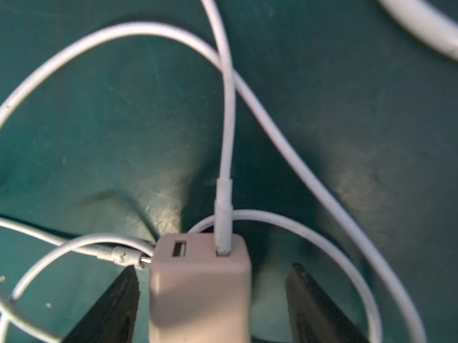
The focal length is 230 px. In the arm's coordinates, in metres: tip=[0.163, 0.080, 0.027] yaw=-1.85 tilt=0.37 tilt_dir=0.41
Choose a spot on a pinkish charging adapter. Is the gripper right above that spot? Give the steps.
Pinkish charging adapter: at (200, 295)
Where the gripper would land: (220, 283)
Gap right in the image ≈ -0.005 m
Gap up in the image ≈ 0.004 m
Image right, in the arm's axes = (cos(yaw), sin(yaw)) = (cos(-1.85), sin(-1.85)) = (-0.276, -0.961)
Image up, in the arm's axes = (-sin(yaw), cos(yaw)) = (0.961, -0.276)
Move = gap right × image right + gap up × image up = -0.005 × (-0.276, -0.961) + 0.004 × (0.961, -0.276) = (0.005, 0.004) m
New position = tip + move = (0.163, 0.080) + (0.005, 0.004) = (0.168, 0.084) m
Distance to move = √(0.005² + 0.004²) = 0.006 m
Lined up (within 0.02 m)? 0.006 < 0.02, so yes
